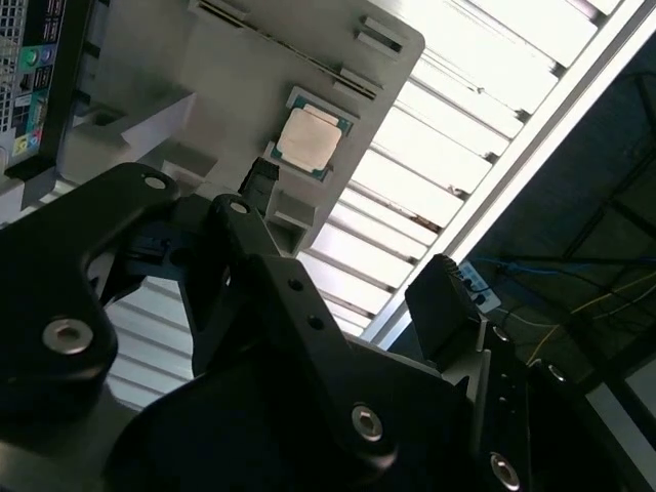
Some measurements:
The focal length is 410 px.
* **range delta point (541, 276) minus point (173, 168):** 1002 millimetres
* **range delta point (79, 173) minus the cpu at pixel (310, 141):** -113 millimetres
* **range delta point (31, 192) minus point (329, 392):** 256 millimetres
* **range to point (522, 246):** 1289 millimetres
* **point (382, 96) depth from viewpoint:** 314 millimetres
